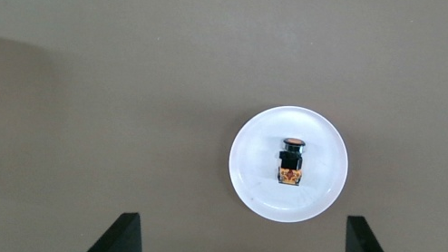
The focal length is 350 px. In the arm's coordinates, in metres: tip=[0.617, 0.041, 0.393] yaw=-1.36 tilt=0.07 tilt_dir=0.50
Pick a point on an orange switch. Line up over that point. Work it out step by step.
Orange switch: at (292, 161)
Where the gripper would land: (265, 122)
Error right in the image ≈ 0.040 m
Error up in the image ≈ -0.058 m
Image right, in the arm's axes = (cos(yaw), sin(yaw)) = (cos(-1.36), sin(-1.36)) = (0.209, -0.978)
Image up, in the arm's axes = (-sin(yaw), cos(yaw)) = (0.978, 0.209)
Move = error right × image right + error up × image up = 0.040 × (0.209, -0.978) + (-0.058) × (0.978, 0.209) = (-0.048, -0.051) m
New position = tip + move = (0.617, 0.041) + (-0.048, -0.051) = (0.569, -0.010) m
Distance to move = √((-0.048)² + (-0.051)²) = 0.070 m
Already lined up (within 0.02 m)? 0.070 ≥ 0.02, so no
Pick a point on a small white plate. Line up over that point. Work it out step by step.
Small white plate: at (259, 190)
Where the gripper would land: (265, 122)
Error right in the image ≈ -0.012 m
Error up in the image ≈ -0.112 m
Image right, in the arm's axes = (cos(yaw), sin(yaw)) = (cos(-1.36), sin(-1.36)) = (0.209, -0.978)
Image up, in the arm's axes = (-sin(yaw), cos(yaw)) = (0.978, 0.209)
Move = error right × image right + error up × image up = -0.012 × (0.209, -0.978) + (-0.112) × (0.978, 0.209) = (-0.112, -0.012) m
New position = tip + move = (0.617, 0.041) + (-0.112, -0.012) = (0.505, 0.029) m
Distance to move = √((-0.112)² + (-0.012)²) = 0.113 m
Already lined up (within 0.02 m)? 0.113 ≥ 0.02, so no
